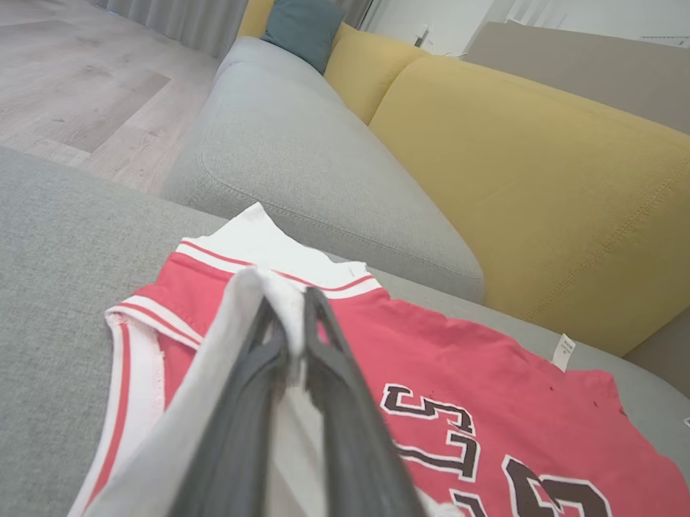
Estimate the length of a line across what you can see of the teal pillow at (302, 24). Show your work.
True size ≈ 43.6 cm
Endpoints: (270, 14), (333, 35)
Size in pixels = sqrt((333 - 270)^2 + (35 - 14)^2) = 66 px
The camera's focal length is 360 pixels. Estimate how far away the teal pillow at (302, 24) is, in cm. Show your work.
Distance = focal length * true size / size in pixels = 360 * 43.6 / 66 = 237.8 cm
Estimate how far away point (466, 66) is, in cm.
105.6
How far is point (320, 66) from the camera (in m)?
2.40
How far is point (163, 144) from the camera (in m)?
1.32
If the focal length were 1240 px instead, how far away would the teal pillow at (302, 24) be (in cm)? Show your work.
Distance = focal length * true size / size in pixels = 1240 * 43.6 / 66 = 819.2 cm
